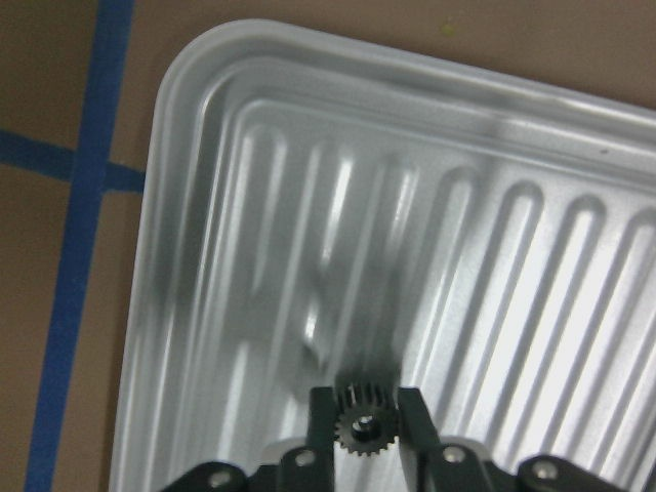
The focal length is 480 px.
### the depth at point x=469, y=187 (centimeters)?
14.6 cm

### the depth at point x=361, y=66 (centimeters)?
13.6 cm

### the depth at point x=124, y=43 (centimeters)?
13.8 cm

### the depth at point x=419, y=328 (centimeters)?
15.7 cm

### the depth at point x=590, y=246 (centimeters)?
15.1 cm

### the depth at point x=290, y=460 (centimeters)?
11.2 cm

